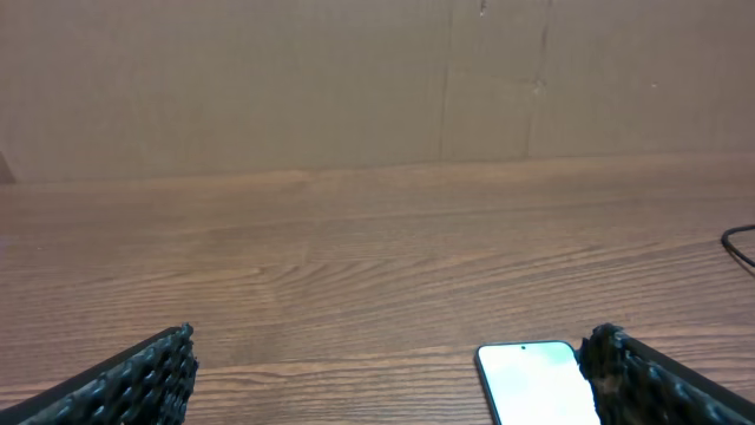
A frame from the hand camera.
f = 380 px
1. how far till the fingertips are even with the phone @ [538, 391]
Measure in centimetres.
About 11.3cm.
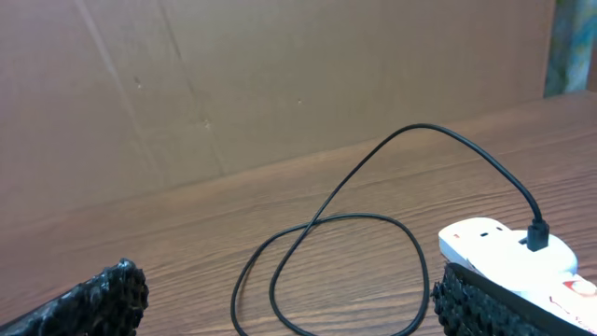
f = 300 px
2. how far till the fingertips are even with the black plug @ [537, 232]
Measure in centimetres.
About 11.2cm.
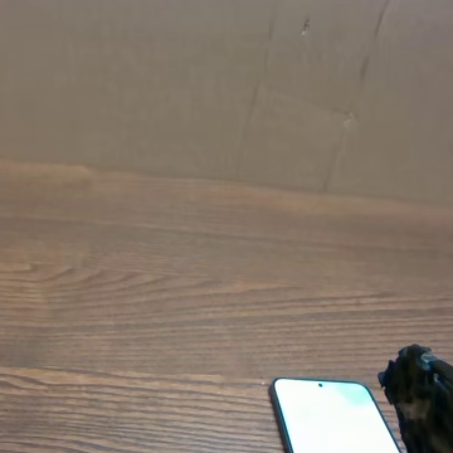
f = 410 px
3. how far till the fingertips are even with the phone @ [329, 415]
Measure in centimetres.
About 12.5cm.
